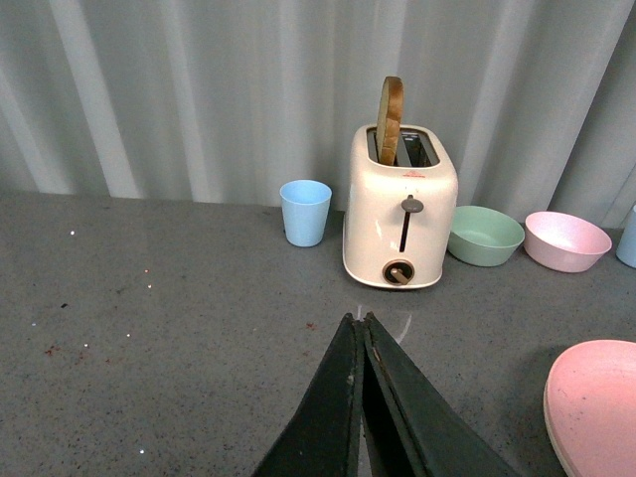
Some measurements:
Is the spot at 319,425 more in the foreground than the spot at 340,143?
=> Yes.
Is the spot at 415,107 more in the foreground than the spot at 488,364?
=> No.
Is the spot at 236,304 more in the foreground than the spot at 441,413?
=> No.
Depth estimate for the spot at 343,73, please. (Unit: cm) Roughly is fine. Reply in plain English.
=> That's 62 cm.
